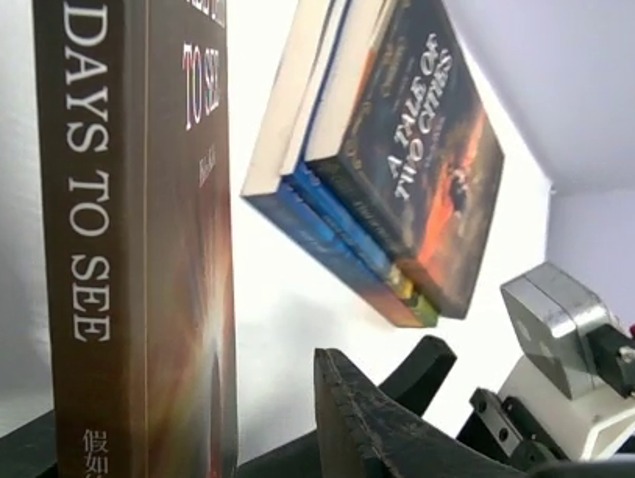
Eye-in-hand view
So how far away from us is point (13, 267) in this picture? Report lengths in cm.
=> It's roughly 21.3 cm from the lens.
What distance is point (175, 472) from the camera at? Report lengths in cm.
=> 9.1 cm, roughly.
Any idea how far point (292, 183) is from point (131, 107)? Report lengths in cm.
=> My estimate is 25.5 cm.
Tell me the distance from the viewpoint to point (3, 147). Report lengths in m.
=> It's about 0.214 m away.
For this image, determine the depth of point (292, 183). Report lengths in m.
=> Looks like 0.315 m.
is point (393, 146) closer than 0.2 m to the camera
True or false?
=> false
